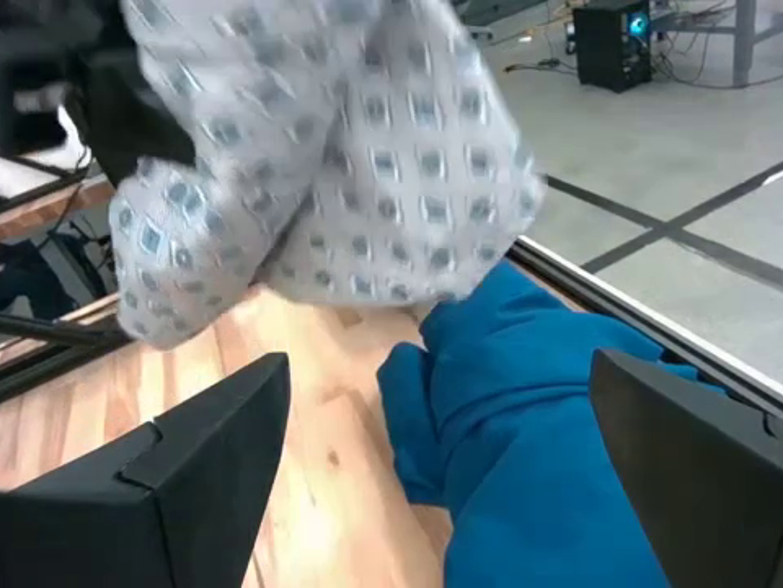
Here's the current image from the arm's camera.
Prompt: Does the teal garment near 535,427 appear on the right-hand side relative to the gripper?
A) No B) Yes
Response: B) Yes

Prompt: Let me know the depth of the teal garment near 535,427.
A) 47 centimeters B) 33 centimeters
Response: B) 33 centimeters

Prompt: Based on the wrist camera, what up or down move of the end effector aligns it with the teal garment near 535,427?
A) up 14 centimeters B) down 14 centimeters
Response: B) down 14 centimeters

